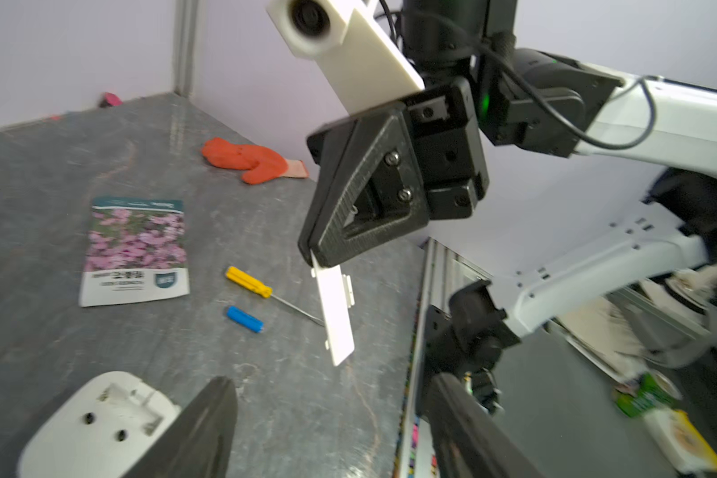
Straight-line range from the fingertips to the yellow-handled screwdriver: 356 mm.
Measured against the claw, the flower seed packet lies left.
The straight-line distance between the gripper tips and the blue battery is 322 mm.
